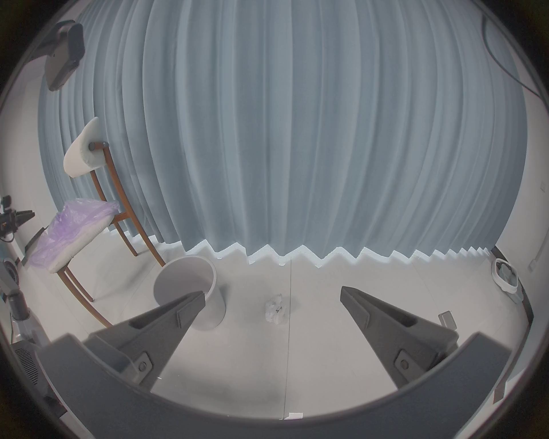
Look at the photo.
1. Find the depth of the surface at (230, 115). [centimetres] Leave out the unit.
43.9
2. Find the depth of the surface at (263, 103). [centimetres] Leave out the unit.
44.5
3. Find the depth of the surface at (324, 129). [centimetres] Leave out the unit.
46.7
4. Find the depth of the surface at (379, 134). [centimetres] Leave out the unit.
41.6
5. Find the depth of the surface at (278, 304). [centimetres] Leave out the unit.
51.1
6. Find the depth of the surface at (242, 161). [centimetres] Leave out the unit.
51.5
